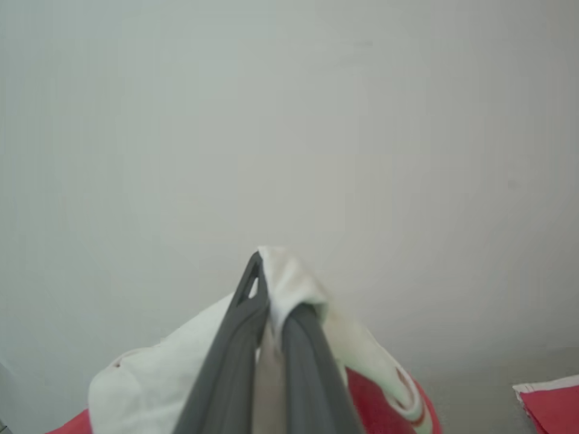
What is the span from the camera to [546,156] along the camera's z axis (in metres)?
0.420

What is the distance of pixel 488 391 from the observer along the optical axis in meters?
0.362

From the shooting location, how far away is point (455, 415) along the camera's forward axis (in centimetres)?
34.9

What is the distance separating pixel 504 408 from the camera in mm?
333

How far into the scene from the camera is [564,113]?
402 millimetres

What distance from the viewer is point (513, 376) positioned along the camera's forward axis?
0.368 meters

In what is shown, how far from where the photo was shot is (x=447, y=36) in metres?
0.398

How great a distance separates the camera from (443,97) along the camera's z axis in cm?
41.7

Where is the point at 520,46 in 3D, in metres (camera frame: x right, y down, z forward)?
(0.305, -0.225, 0.389)

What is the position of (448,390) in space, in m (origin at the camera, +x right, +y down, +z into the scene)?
(0.207, 0.227, 0.388)

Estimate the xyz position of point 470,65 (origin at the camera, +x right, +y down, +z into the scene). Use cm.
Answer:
(24.4, -20.5, 40.3)

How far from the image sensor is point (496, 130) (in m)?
0.419
